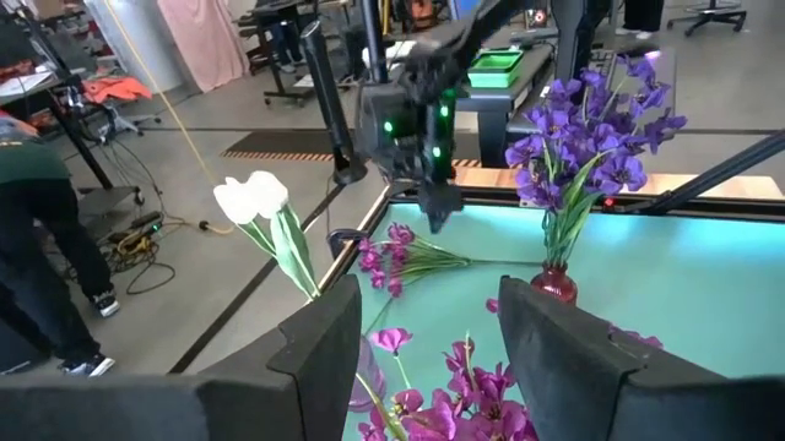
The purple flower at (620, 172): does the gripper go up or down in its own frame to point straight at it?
down
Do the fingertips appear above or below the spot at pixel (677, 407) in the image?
above
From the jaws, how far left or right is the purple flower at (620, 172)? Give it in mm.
right 203 millimeters
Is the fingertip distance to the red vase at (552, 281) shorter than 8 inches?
no
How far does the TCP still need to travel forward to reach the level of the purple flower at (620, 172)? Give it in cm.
around 27.6 centimeters
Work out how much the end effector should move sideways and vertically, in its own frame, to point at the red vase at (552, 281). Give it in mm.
right 185 millimeters, then down 182 millimeters
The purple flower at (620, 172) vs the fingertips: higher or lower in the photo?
higher
